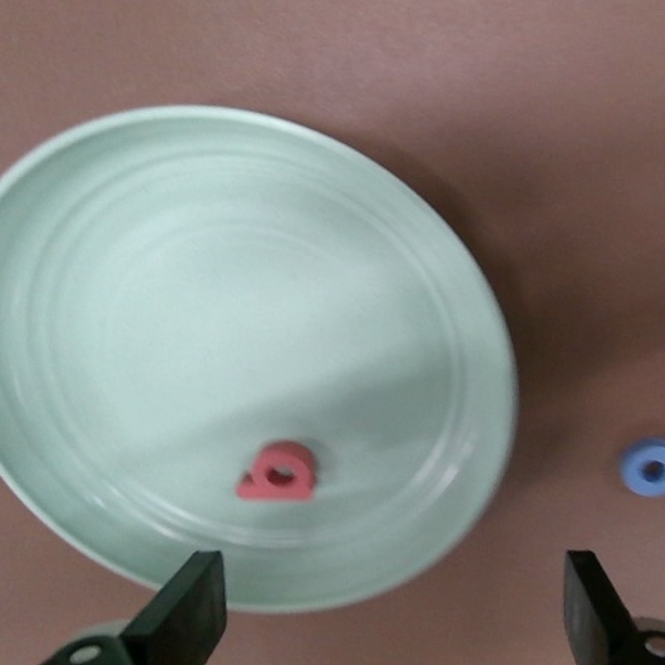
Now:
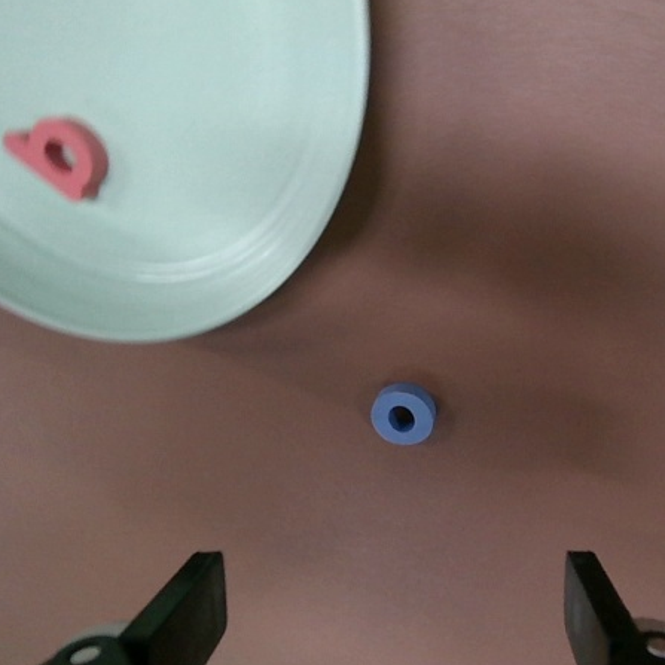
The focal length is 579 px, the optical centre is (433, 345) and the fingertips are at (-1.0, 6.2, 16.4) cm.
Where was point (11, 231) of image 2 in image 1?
[279, 551]
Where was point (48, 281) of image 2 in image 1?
[329, 567]
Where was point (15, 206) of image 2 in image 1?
[268, 531]
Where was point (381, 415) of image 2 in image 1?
[636, 480]
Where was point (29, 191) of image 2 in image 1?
[272, 514]
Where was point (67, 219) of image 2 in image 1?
[309, 513]
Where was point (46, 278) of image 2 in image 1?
[326, 566]
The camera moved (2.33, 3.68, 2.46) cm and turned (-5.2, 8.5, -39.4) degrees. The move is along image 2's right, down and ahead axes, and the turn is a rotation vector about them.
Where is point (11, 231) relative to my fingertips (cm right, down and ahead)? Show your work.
In image 1: (279, 551)
Lens distortion: small
With the camera's turn undone = (279, 551) rotated by (5.2, -8.5, 39.4) degrees = (107, 330)
Shift in y = 330 - 231 = 99 px
Pixels from centre = 330 - 345 = -15 px
Depth = (focal length * move down - pixels from centre * move ahead) / shift = (579 * 3.68 - (-15) * 2.46) / 99 = (2130.72 - (-36.9)) / 99 = 2167.62 / 99 = 21.9 cm
Right of the camera ≈ -16.2 cm
Down from the camera ≈ -4.4 cm
Offset = (right, down, depth) - fingertips = (-16.2, -4.4, 21.9) - (-1.0, 6.2, 16.4) = (-15.2, -10.6, 5.5) cm
Would closing now pinch that exact spot? no
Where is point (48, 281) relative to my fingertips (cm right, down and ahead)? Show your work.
In image 1: (329, 567)
Lens distortion: small
With the camera's turn undone = (329, 567) rotated by (5.2, -8.5, 39.4) degrees = (141, 375)
Shift in y = 375 - 281 = 94 px
Pixels from centre = 375 - 345 = 30 px
Depth = (focal length * move down - pixels from centre * move ahead) / shift = (579 * 3.68 - 30 * 2.46) / 94 = (2130.72 - 73.8) / 94 = 2056.92 / 94 = 21.9 cm
Right of the camera = (x - centre x) * depth / focal length = (48 - 433) * 21.9 / 579 = -14.6 cm
Down from the camera = (y - centre y) * depth / focal length = (281 - 345) * 21.9 / 579 = -2.4 cm
Offset = (right, down, depth) - fingertips = (-14.6, -2.4, 21.9) - (-1.0, 6.2, 16.4) = (-13.6, -8.6, 5.5) cm
Would closing now pinch that exact spot? no
